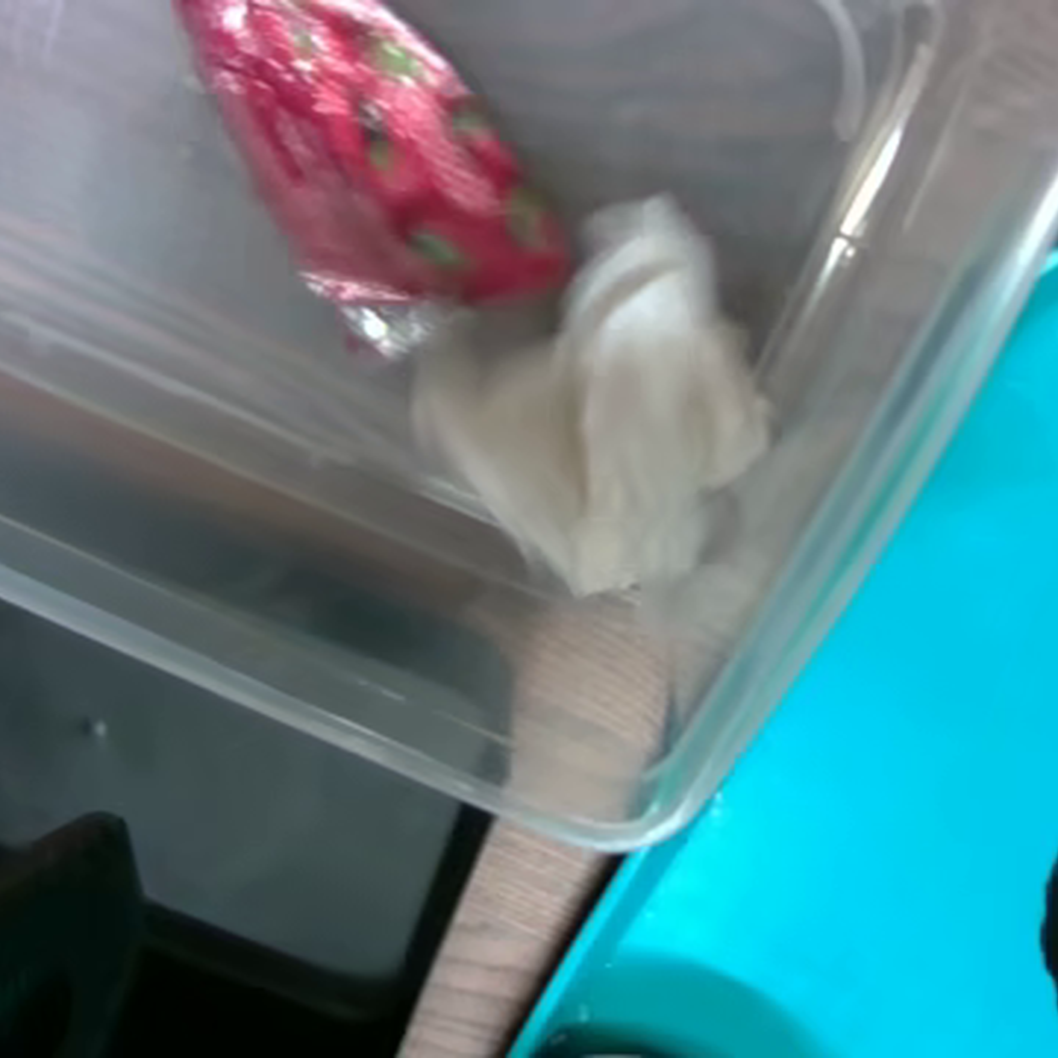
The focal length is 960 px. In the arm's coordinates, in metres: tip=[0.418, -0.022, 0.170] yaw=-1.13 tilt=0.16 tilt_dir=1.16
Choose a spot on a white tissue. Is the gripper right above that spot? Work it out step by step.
White tissue: at (589, 430)
Going straight down, the gripper lands at: (657, 474)
Gap right in the image ≈ -0.016 m
Gap up in the image ≈ 0.011 m
Image right, in the arm's axes = (cos(yaw), sin(yaw)) = (cos(-1.13), sin(-1.13)) = (0.427, -0.904)
Image up, in the arm's axes = (-sin(yaw), cos(yaw)) = (0.904, 0.427)
Move = gap right × image right + gap up × image up = -0.016 × (0.427, -0.904) + 0.011 × (0.904, 0.427) = (0.003, 0.019) m
Target = tip + move = (0.418, -0.022) + (0.003, 0.019) = (0.421, -0.003) m
Distance to move = √(0.003² + 0.019²) = 0.019 m
Lined up (within 0.02 m)? 0.019 < 0.02, so yes
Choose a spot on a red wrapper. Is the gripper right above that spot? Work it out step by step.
Red wrapper: at (389, 174)
Going straight down, the gripper lands at: (657, 474)
Gap right in the image ≈ -0.063 m
Gap up in the image ≈ 0.068 m
Image right, in the arm's axes = (cos(yaw), sin(yaw)) = (cos(-1.13), sin(-1.13)) = (0.427, -0.904)
Image up, in the arm's axes = (-sin(yaw), cos(yaw)) = (0.904, 0.427)
Move = gap right × image right + gap up × image up = -0.063 × (0.427, -0.904) + 0.068 × (0.904, 0.427) = (0.035, 0.086) m
Target = tip + move = (0.418, -0.022) + (0.035, 0.086) = (0.453, 0.064) m
Distance to move = √(0.035² + 0.086²) = 0.093 m
Lined up (within 0.02 m)? 0.093 ≥ 0.02, so no
